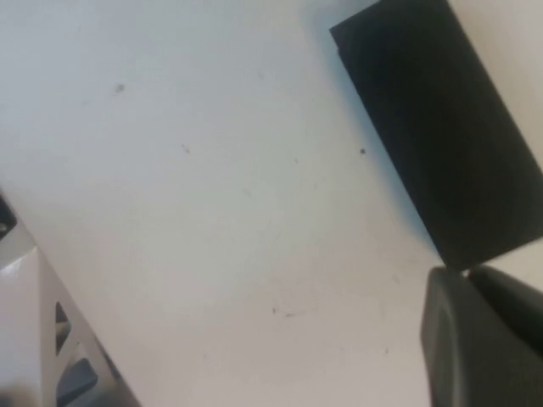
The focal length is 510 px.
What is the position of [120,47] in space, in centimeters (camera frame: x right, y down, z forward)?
(-11.2, -12.7, 40.3)

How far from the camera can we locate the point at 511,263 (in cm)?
31.6

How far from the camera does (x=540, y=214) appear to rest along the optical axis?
0.943 feet

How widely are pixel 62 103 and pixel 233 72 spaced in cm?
14.6

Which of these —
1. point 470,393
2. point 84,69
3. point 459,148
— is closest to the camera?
point 470,393

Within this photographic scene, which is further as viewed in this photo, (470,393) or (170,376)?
(170,376)

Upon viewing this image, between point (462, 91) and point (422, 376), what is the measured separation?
0.178 meters

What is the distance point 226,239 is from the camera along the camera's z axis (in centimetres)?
36.9

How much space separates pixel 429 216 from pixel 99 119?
0.260 metres

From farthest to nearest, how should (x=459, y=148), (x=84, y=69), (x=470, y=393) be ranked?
(x=84, y=69) > (x=459, y=148) > (x=470, y=393)

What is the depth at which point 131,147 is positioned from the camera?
394 millimetres

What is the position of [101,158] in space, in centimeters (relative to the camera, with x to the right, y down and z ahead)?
(-12.7, -4.0, 40.0)

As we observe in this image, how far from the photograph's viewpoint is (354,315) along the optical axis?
341 mm

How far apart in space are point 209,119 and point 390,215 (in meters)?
0.148

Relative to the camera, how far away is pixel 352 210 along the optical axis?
0.346 metres

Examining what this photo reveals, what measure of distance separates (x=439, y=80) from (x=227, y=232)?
173 mm

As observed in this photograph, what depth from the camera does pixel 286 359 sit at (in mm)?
349

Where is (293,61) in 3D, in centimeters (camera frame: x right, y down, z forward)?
(2.1, -10.5, 36.5)

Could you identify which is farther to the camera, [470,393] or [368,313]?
[368,313]

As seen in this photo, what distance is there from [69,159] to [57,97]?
53 mm

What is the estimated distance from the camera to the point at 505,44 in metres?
0.326

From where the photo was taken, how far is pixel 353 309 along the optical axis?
0.341 m

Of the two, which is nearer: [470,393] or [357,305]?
[470,393]
